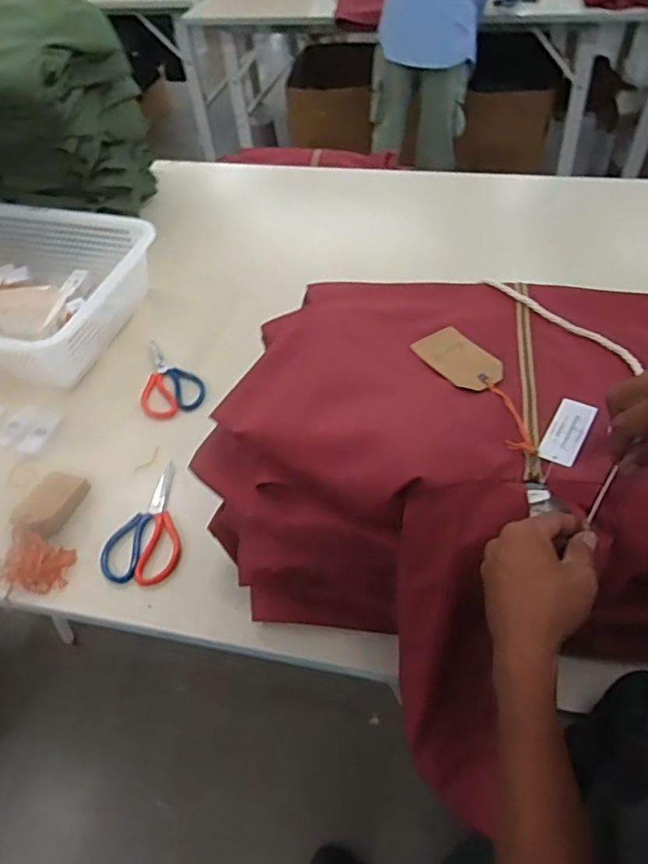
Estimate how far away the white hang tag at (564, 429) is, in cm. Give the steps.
Edges: (580, 402), (552, 463)
Real size ≈ 6.4 cm
Size in the image = √((580 − 552)² + (463 − 402)²) = 67 px
Focal length ≈ 590 px
Distance from the camera = focal length × real size / size in the image = 590 × 6.4 / 67 = 56.4 cm
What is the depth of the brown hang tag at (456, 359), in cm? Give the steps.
Edges: (425, 336), (494, 386)
Real size ≈ 9.1 cm
Size in the image = √((494 − 425)² + (386 − 336)²) = 85 px
Distance from the camera = focal length × real size / size in the image = 590 × 9.1 / 85 = 63.2 cm
